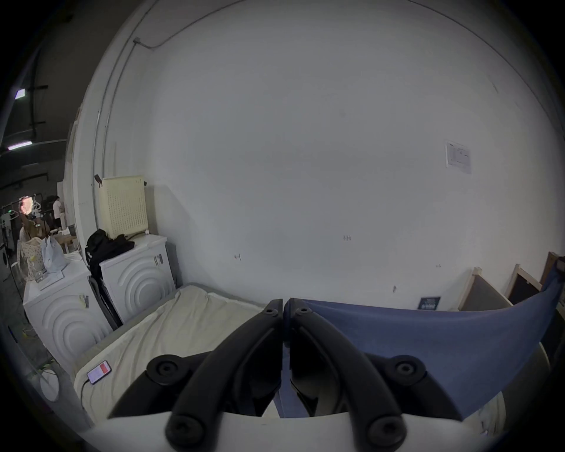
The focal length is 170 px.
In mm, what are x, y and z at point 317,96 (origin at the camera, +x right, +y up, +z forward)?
(181, 687, 701)

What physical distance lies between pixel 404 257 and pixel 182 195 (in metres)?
1.492

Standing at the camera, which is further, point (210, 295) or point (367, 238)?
point (210, 295)

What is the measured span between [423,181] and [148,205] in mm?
2112

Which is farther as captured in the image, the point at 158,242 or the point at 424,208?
the point at 158,242

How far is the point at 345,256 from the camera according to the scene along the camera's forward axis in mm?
809

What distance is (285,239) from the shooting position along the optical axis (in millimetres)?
899

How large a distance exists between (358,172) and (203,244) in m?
1.073

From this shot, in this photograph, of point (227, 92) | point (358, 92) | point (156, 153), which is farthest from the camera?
point (156, 153)

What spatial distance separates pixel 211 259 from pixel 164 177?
0.818 metres

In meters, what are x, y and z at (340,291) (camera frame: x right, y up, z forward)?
(0.315, -0.355, 0.844)

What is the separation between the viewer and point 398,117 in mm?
594

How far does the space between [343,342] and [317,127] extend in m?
0.889

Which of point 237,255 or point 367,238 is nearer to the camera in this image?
point 367,238

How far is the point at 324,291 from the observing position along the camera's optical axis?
87.2cm

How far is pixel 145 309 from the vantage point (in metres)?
0.816

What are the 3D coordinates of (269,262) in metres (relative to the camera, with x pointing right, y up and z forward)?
(-0.079, -0.206, 0.953)

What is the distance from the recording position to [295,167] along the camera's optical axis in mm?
815

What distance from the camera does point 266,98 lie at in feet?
2.560

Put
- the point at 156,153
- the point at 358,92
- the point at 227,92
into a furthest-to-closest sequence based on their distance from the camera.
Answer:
the point at 156,153 → the point at 227,92 → the point at 358,92

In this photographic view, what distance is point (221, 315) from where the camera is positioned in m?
0.840

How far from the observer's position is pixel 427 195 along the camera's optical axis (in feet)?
2.038

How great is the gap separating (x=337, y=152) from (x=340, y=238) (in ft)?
1.391
